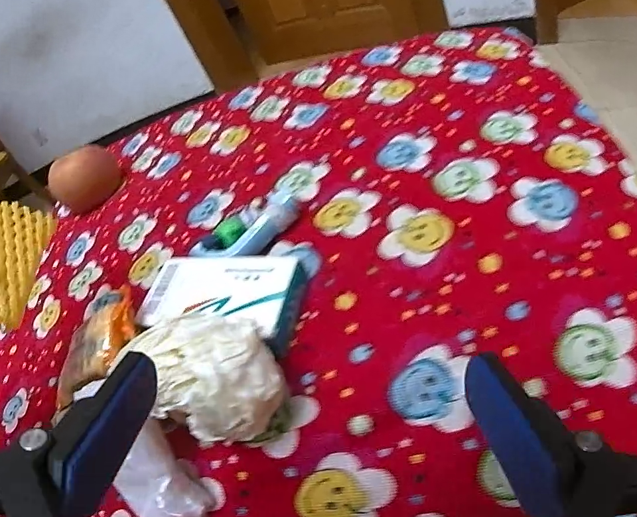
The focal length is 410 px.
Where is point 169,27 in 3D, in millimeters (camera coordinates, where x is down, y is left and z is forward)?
(-904, 582, 1332)

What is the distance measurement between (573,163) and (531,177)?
0.031 meters

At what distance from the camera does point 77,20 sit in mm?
1268

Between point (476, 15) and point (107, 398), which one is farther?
point (476, 15)

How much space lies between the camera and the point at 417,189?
0.231 metres

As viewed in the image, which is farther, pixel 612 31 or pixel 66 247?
pixel 612 31

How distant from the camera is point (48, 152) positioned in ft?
6.141

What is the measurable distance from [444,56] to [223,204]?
0.771 feet

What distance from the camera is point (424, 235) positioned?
208 millimetres

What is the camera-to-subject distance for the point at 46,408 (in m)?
0.220

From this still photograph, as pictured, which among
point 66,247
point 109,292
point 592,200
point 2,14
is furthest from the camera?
point 2,14

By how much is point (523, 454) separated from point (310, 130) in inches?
10.98

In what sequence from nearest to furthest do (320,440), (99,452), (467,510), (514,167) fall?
(99,452) < (467,510) < (320,440) < (514,167)

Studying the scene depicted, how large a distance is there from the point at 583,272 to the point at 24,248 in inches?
10.98

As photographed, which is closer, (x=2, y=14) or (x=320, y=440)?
(x=320, y=440)

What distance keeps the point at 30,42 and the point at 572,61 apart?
7.487ft

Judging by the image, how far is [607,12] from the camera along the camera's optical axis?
1.291 metres

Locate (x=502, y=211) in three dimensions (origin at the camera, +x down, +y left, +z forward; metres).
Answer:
(-0.025, -0.098, 0.200)

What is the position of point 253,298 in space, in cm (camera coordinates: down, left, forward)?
(1.9, 3.1, 19.4)

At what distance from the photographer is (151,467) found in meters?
0.138

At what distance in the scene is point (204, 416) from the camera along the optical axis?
0.440 ft

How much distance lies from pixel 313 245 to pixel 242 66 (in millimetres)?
1691

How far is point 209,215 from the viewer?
0.934 ft
